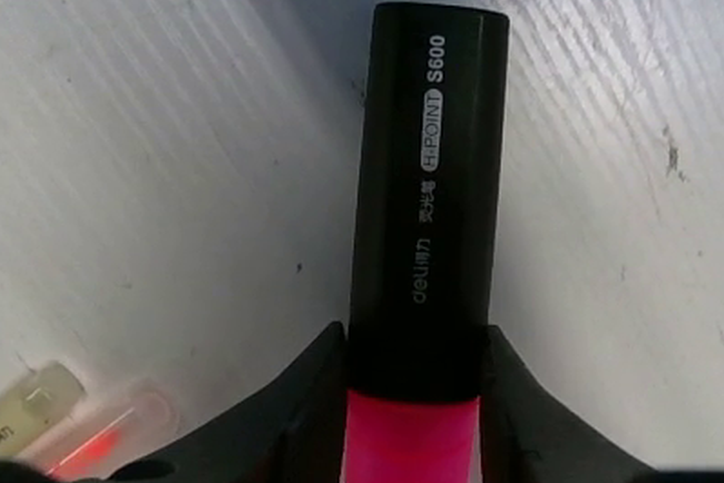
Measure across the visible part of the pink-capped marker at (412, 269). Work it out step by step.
Actual size ~ 2.5 cm
Endpoints: (354, 265), (490, 275)
Size in the image = sqrt((490 - 354)**2 + (275 - 265)**2) = 136 px
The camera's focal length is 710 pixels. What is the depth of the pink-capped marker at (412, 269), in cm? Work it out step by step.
Depth = focal length * actual size / size in the image = 710 * 2.5 / 136 = 13.1 cm
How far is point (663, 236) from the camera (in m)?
0.145
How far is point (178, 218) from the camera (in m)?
0.141
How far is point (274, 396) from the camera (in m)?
0.105
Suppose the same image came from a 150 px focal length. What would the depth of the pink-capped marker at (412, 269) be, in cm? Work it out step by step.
Depth = focal length * actual size / size in the image = 150 * 2.5 / 136 = 2.8 cm
